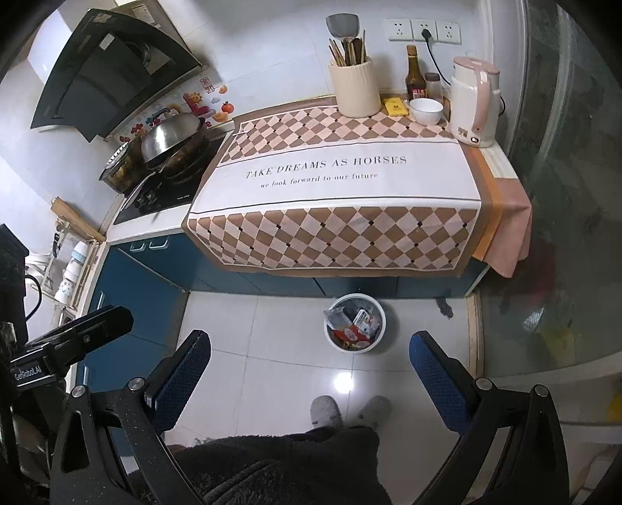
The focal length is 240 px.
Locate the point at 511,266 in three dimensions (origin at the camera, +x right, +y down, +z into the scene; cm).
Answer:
(58.7, 1.8, 51.5)

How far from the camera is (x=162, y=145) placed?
0.679 meters

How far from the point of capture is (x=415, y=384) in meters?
0.930

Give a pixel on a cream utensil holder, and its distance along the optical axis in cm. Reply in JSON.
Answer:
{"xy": [355, 87], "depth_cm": 62.4}

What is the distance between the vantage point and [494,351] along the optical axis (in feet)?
2.480

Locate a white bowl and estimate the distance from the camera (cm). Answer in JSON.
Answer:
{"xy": [426, 111], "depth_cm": 61.1}

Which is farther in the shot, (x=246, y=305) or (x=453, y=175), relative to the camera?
(x=246, y=305)

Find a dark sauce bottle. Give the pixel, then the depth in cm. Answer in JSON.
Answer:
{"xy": [414, 76], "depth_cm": 59.2}

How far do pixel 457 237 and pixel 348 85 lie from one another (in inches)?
22.94

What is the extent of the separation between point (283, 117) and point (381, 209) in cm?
63.7

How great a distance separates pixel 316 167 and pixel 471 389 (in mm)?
662

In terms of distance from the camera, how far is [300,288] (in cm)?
115.4

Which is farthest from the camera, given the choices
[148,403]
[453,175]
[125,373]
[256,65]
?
[125,373]

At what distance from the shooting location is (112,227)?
968 millimetres

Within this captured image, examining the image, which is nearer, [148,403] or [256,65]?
[148,403]

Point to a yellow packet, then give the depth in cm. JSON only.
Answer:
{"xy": [395, 106], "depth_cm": 70.1}

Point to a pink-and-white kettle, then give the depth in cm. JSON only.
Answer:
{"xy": [475, 107], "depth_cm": 40.6}

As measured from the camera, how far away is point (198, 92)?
0.793 m

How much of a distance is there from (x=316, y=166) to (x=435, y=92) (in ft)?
1.839

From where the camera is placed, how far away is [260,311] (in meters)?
1.331

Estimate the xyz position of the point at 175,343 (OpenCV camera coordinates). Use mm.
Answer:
(-920, 563, 1364)

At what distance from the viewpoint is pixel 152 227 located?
2.616 feet

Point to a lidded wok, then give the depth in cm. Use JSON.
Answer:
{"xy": [175, 138], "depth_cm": 69.2}
